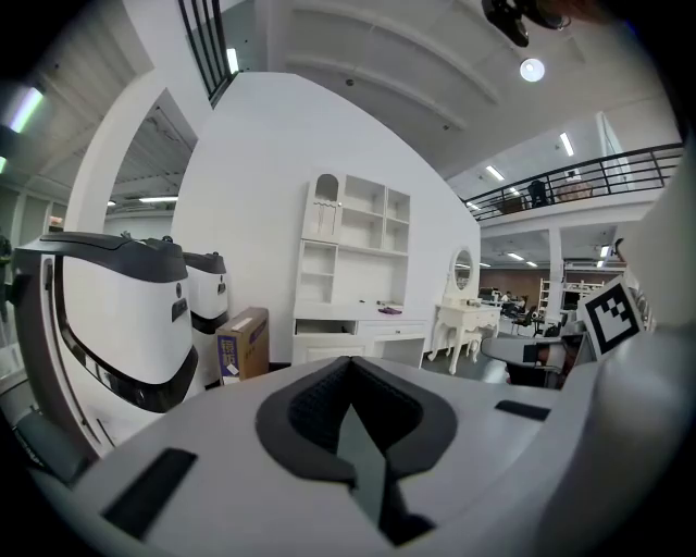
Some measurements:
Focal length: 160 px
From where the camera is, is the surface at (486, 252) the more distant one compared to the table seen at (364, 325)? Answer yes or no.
Yes.
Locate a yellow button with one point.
I can't see the yellow button here.
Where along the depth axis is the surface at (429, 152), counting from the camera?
About 4.08 m.
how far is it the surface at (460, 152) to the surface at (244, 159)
About 5.45 m, straight-line.
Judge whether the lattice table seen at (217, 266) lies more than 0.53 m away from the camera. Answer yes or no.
I can't see the lattice table here.
